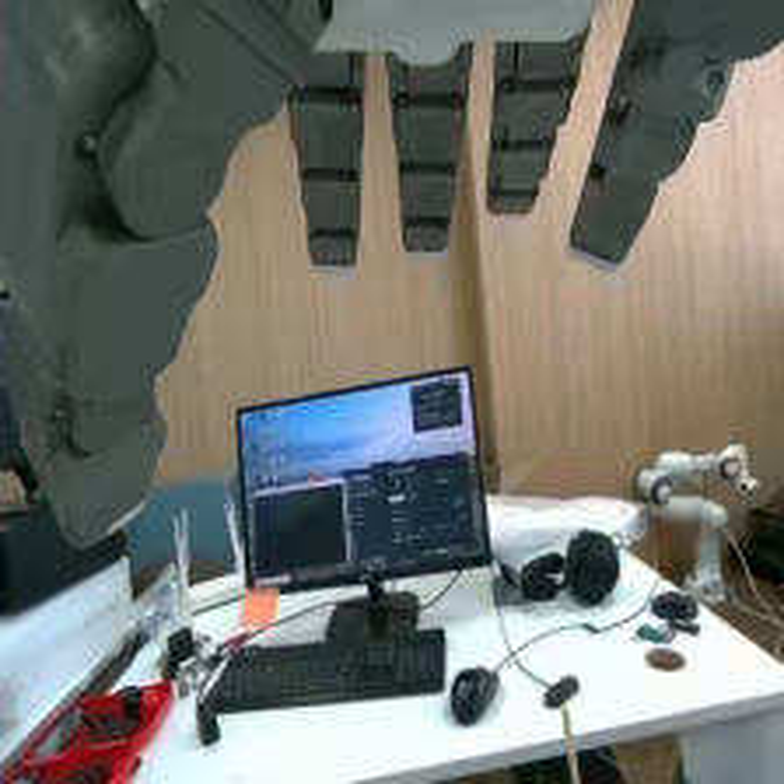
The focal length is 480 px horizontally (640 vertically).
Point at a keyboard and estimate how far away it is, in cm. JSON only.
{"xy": [253, 680], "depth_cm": 89.3}
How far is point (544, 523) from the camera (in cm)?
109.7
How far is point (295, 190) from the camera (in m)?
2.766
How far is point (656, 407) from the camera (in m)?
2.694
